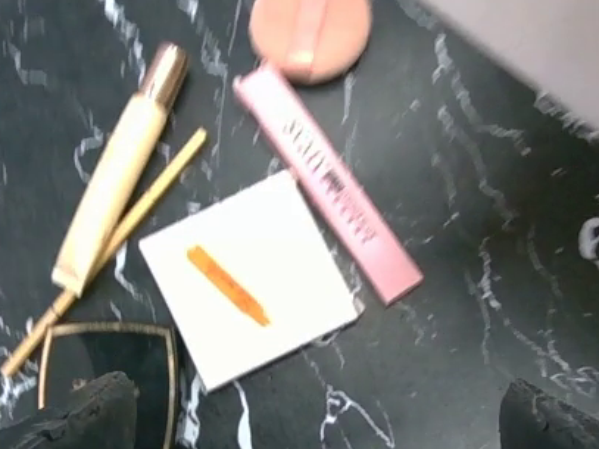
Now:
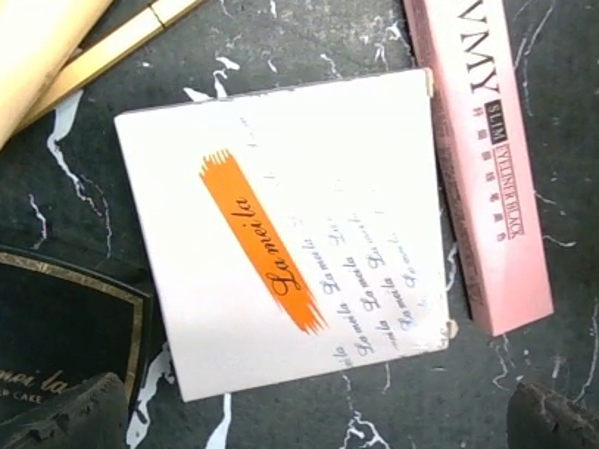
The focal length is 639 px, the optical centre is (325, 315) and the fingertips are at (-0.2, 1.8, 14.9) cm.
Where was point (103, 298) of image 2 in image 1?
[148, 335]
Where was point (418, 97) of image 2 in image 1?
[288, 184]
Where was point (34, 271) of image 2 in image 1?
[112, 330]
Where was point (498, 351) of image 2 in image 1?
[410, 320]
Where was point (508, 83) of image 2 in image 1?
[333, 160]
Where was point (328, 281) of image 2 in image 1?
[270, 294]
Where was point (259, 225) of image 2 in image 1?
[222, 275]
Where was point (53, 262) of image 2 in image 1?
[120, 322]
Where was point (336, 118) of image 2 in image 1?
[246, 208]
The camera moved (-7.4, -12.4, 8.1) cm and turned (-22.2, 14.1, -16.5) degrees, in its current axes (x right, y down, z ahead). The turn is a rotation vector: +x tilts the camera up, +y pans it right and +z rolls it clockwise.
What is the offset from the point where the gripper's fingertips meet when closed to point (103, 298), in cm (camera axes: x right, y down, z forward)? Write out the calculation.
Same point in image 1: (148, 335)
Lens distortion: small
Without the rotation = (148, 335) rotated by (22.2, -14.1, 16.5) degrees = (-20, -24)
Disparity in y = -24 - 298 = -322 px
Pixels from centre = -24 - 315 = -339 px
Depth = (focal length · move down - pixels from centre · move ahead) / disparity = (639 · (-12.4) - (-339) · 8.1) / (-322) = (-7923.6 - (-2745.9)) / (-322) = -5177.7 / (-322) = 16.1 cm
Right of the camera = (x - centre x) · depth / focal length = (103 - 325) · 16.1 / 639 = -5.6 cm
Down from the camera = (y - centre y) · depth / focal length = (298 - 315) · 16.1 / 639 = -0.4 cm
Offset = (right, down, depth) - fingertips = (-5.6, -0.4, 16.1) - (-0.2, 1.8, 14.9) = (-5.4, -2.2, 1.2) cm
Would the fingertips close on that exact spot? no
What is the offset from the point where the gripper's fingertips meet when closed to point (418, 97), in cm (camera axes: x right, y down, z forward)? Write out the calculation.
Same point in image 1: (288, 184)
Lens distortion: small
Without the rotation = (288, 184) rotated by (22.2, -14.1, 16.5) degrees = (193, -156)
Disparity in y = -156 - 97 = -253 px
Pixels from centre = -156 - 315 = -471 px
Depth = (focal length · move down - pixels from centre · move ahead) / disparity = (639 · (-12.4) - (-471) · 8.1) / (-253) = (-7923.6 - (-3815.1)) / (-253) = -4108.5 / (-253) = 16.2 cm
Right of the camera = (x - centre x) · depth / focal length = (418 - 325) · 16.2 / 639 = 2.4 cm
Down from the camera = (y - centre y) · depth / focal length = (97 - 315) · 16.2 / 639 = -5.5 cm
Offset = (right, down, depth) - fingertips = (2.4, -5.5, 16.2) - (-0.2, 1.8, 14.9) = (2.6, -7.3, 1.3) cm
Would the fingertips close on that exact spot? no
